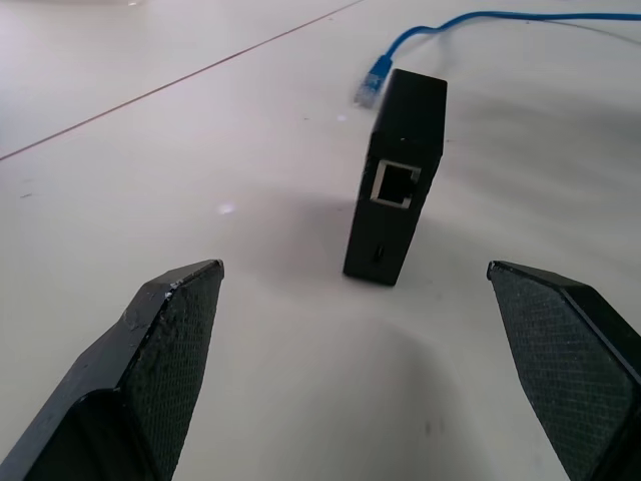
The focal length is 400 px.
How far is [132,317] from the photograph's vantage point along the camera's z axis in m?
0.068

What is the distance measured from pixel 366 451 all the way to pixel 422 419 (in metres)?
0.018

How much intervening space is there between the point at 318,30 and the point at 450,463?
308mm

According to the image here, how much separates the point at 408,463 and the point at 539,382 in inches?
1.58

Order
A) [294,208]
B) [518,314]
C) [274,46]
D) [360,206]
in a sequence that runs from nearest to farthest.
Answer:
[518,314]
[360,206]
[294,208]
[274,46]

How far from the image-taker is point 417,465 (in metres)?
0.097

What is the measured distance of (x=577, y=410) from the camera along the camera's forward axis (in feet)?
0.219

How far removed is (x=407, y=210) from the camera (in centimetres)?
11.9

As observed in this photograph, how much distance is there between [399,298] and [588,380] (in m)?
0.073

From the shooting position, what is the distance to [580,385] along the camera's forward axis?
0.066 meters

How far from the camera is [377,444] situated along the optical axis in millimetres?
100

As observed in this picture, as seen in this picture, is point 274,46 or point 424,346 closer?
point 424,346

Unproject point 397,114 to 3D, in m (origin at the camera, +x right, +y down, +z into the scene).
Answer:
(0.023, -0.038, 0.119)

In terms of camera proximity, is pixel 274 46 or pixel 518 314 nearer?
pixel 518 314

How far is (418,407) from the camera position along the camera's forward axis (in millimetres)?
108

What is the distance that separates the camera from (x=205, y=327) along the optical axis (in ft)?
0.294

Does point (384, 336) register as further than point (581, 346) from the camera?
Yes

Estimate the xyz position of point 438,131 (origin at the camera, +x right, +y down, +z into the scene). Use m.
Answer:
(0.034, -0.032, 0.113)

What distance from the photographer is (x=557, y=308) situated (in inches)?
2.88

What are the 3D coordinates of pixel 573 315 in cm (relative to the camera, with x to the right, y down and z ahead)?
(4.4, 1.3, 6.9)

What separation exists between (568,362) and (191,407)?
73 mm

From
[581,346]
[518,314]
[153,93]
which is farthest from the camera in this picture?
[153,93]

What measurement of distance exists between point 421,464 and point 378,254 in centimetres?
6.2
